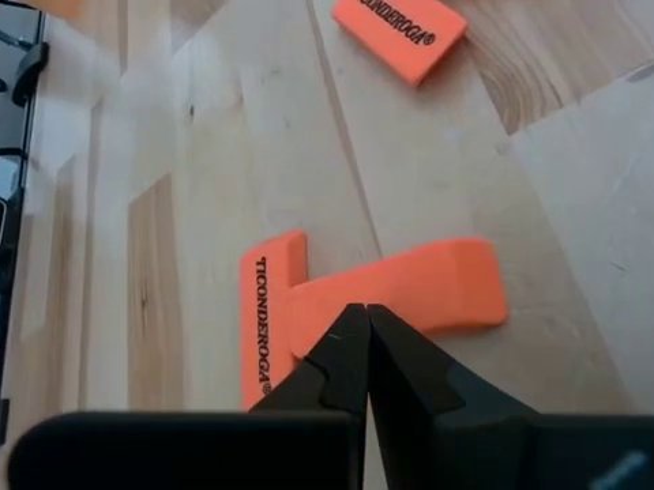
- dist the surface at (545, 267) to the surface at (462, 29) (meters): 0.063
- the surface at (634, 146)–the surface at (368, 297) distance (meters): 0.063
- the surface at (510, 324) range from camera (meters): 0.093
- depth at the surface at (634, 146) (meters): 0.083
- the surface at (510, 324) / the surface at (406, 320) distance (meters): 0.022
